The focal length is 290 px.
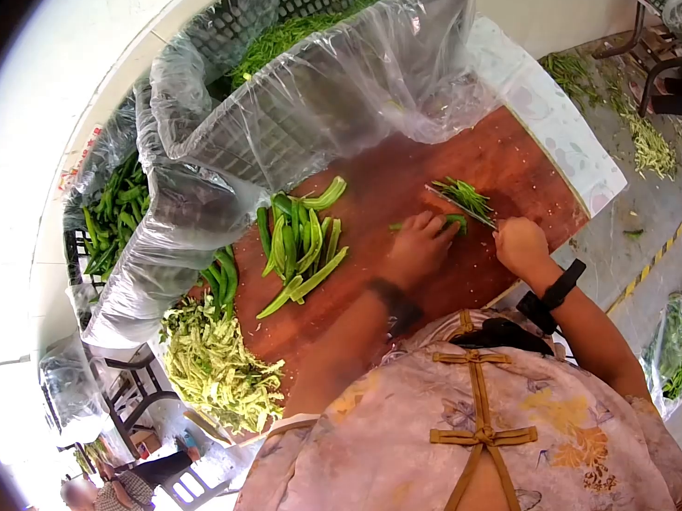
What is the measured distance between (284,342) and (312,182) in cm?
32.2

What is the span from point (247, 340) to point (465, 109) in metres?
0.63

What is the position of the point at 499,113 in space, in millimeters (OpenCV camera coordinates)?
(308, -297, 463)

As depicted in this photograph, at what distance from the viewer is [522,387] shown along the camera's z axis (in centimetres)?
19.4

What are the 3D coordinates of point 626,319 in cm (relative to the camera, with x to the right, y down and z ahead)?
(142.7, 32.1, 86.9)

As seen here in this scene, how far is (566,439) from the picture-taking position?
0.419 feet

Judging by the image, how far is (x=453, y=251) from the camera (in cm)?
46.2

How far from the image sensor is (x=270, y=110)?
0.34 m

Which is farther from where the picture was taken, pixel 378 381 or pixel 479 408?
pixel 378 381

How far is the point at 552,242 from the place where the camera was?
418 millimetres

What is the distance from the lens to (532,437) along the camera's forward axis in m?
0.14

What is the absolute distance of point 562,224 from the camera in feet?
1.35

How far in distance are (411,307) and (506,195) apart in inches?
10.55

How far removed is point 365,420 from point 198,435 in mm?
1799

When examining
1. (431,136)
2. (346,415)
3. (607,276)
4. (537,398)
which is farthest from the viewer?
(607,276)

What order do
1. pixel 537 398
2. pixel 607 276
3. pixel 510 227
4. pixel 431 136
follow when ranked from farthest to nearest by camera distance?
pixel 607 276
pixel 431 136
pixel 510 227
pixel 537 398

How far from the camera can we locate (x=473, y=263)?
0.46m

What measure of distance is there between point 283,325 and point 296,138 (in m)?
0.35

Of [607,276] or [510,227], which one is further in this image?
[607,276]

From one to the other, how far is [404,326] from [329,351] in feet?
0.42

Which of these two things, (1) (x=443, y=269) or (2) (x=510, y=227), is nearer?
(2) (x=510, y=227)

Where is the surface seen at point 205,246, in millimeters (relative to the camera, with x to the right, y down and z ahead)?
(-243, -18, 468)

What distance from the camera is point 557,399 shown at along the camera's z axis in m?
0.16
